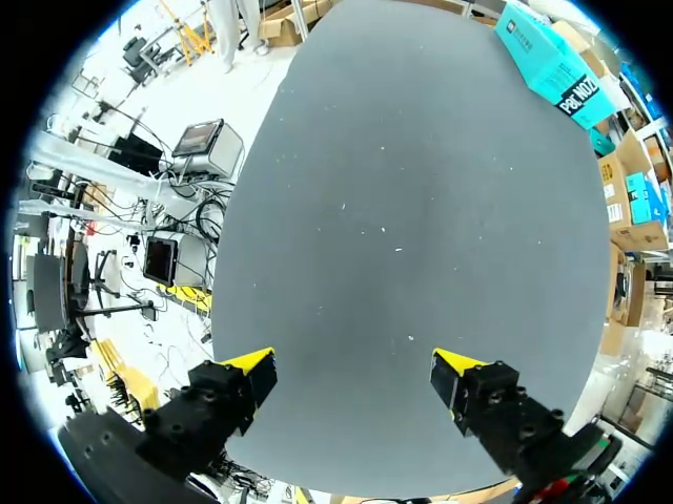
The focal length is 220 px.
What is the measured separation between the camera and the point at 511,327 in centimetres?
22.0

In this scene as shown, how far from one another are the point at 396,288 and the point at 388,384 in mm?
113

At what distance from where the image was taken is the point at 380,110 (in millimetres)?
238

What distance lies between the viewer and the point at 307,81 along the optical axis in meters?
0.246

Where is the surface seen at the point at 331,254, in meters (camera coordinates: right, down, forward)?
(-0.020, -0.015, 0.235)

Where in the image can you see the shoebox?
[552,58]

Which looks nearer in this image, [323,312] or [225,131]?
[323,312]

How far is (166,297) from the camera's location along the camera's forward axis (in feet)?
3.484

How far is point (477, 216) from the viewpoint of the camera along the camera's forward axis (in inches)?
8.93

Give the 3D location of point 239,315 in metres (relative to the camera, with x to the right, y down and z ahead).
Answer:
(-0.135, 0.057, 0.240)

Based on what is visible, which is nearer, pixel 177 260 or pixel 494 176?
pixel 494 176

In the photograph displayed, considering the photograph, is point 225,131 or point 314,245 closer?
point 314,245

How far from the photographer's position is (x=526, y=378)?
0.215 m

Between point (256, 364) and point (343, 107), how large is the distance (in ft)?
1.000

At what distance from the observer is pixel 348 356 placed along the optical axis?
23.1 centimetres

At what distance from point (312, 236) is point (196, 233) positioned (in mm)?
1010

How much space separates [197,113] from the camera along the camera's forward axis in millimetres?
1077

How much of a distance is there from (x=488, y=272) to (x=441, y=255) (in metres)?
0.066
